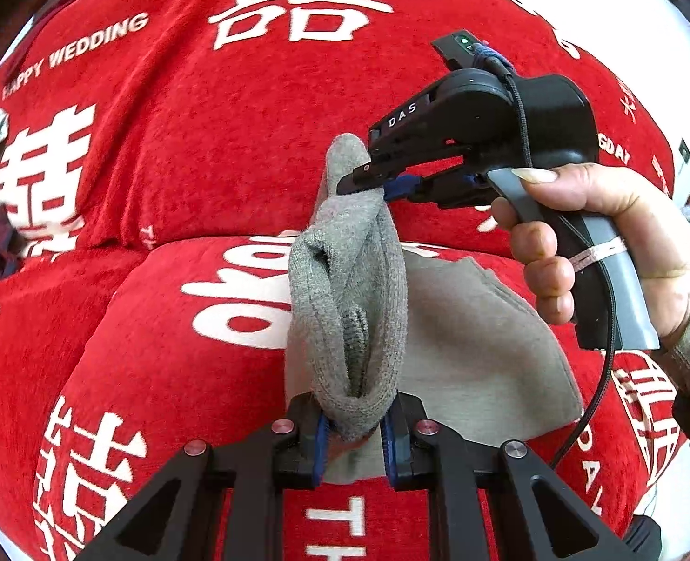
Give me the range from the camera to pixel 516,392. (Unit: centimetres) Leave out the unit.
23.1

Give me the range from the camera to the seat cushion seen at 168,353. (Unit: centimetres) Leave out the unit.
23.3

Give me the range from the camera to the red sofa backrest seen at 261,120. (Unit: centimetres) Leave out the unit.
31.3

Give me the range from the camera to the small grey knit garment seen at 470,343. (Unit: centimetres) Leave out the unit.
27.2

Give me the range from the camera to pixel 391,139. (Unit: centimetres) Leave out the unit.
14.6

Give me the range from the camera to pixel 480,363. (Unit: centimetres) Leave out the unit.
25.2

